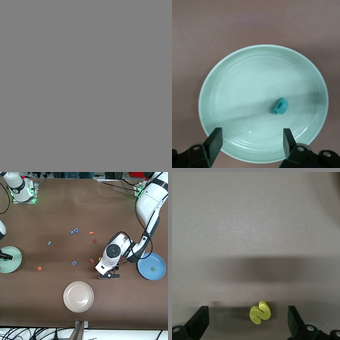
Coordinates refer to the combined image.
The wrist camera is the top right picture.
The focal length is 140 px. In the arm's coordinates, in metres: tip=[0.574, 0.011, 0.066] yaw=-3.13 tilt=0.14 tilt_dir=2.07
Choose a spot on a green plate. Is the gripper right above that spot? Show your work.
Green plate: pixel (237, 87)
Going straight down, the gripper lands at: (252, 110)
Gap right in the image ≈ -0.024 m
Gap up in the image ≈ 0.041 m
Image right, in the arm's axes = (cos(yaw), sin(yaw)) = (cos(-3.13), sin(-3.13)) = (-1.000, -0.012)
Image up, in the arm's axes = (-sin(yaw), cos(yaw)) = (0.012, -1.000)
Move = gap right * image right + gap up * image up = -0.024 * (-1.000, -0.012) + 0.041 * (0.012, -1.000) = (0.024, -0.041) m
New position = tip + move = (0.574, 0.011) + (0.024, -0.041) = (0.598, -0.030) m
Length of the move = sqrt(0.024^2 + (-0.041)^2) = 0.048 m
Lined up (within 0.02 m)? 0.048 >= 0.02, so no
